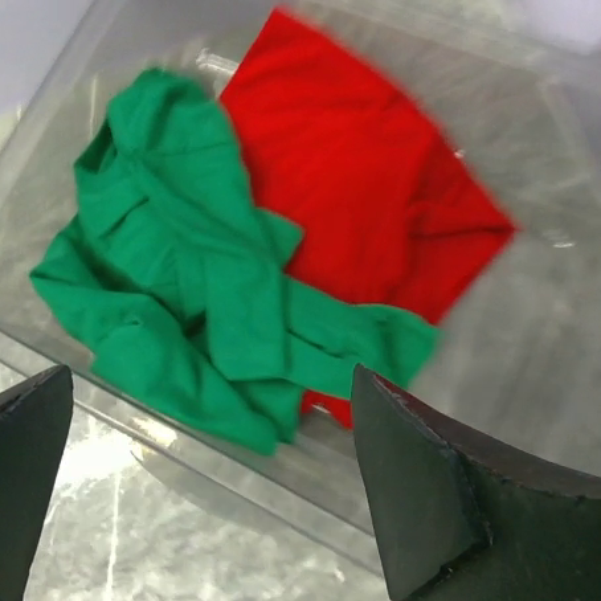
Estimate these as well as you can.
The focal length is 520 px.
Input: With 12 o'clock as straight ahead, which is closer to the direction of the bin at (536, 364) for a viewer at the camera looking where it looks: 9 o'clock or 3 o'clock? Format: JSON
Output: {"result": "3 o'clock"}
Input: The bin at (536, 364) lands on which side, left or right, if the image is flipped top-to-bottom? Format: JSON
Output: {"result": "right"}
